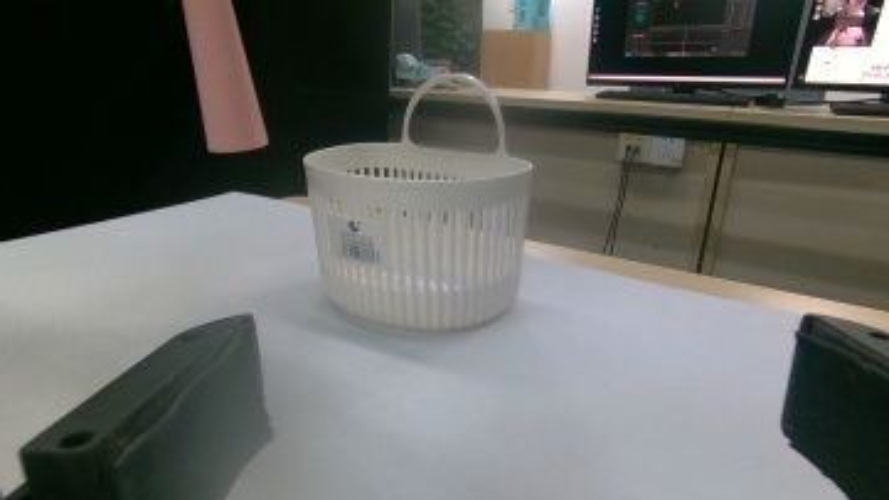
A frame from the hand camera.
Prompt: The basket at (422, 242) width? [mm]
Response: 143 millimeters

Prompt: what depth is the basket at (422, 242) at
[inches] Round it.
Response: 13 inches

